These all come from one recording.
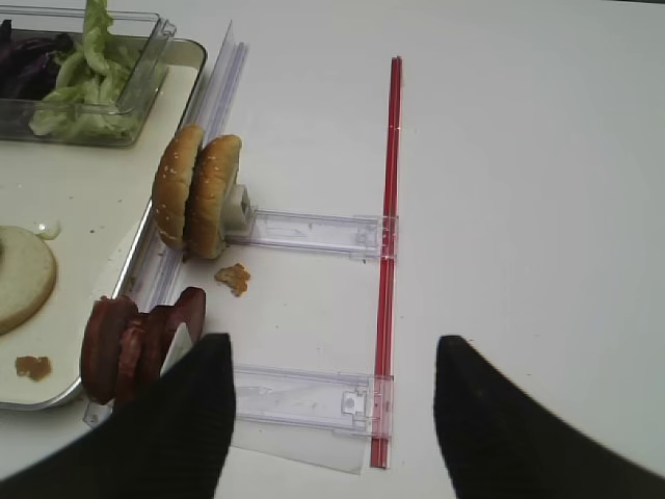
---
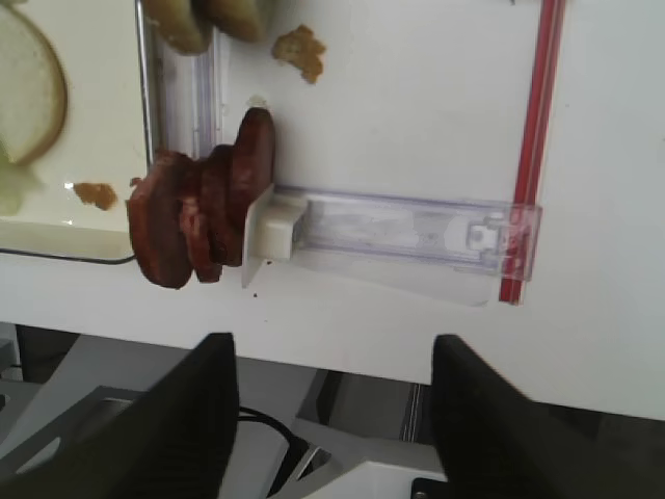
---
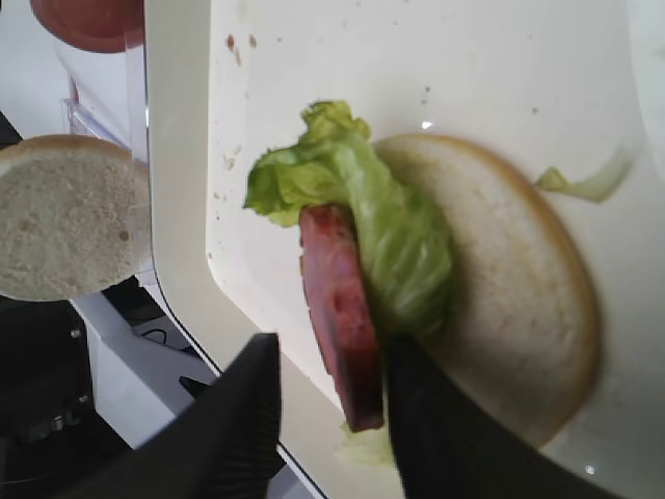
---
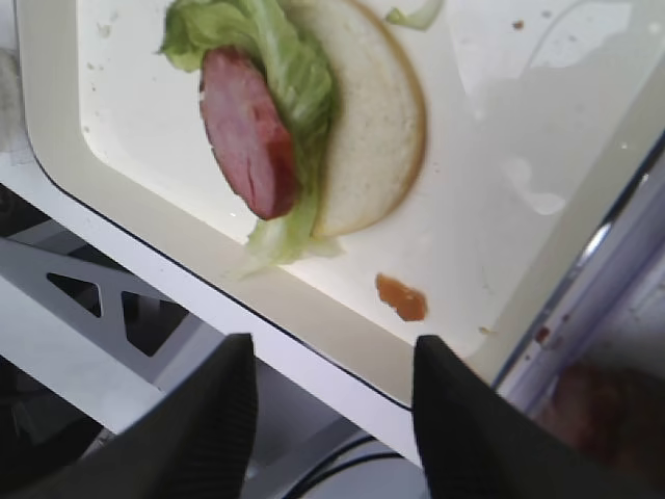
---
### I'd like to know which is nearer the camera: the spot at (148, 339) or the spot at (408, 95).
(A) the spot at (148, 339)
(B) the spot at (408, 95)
(B) the spot at (408, 95)

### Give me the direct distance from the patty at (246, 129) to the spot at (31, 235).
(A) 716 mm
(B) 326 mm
(B) 326 mm

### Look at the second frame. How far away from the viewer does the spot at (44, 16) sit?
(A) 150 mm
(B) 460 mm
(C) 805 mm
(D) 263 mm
(D) 263 mm

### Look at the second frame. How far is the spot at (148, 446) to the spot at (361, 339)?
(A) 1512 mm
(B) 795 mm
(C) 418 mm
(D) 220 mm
(D) 220 mm

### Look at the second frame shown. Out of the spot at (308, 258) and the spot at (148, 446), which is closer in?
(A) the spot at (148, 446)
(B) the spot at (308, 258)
(A) the spot at (148, 446)

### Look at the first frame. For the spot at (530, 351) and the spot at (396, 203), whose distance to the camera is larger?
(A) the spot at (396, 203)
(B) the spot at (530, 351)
(A) the spot at (396, 203)

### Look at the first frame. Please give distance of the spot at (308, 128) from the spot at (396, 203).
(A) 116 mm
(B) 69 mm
(A) 116 mm

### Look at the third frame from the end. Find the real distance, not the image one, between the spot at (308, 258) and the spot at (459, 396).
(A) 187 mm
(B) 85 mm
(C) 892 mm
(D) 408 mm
(A) 187 mm

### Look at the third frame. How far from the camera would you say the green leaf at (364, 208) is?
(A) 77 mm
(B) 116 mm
(B) 116 mm

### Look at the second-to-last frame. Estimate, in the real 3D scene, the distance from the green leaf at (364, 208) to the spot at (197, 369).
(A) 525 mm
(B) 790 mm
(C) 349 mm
(C) 349 mm

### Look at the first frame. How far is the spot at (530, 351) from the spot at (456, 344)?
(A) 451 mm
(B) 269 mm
(B) 269 mm

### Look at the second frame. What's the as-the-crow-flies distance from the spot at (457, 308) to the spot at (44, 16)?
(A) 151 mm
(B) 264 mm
(B) 264 mm

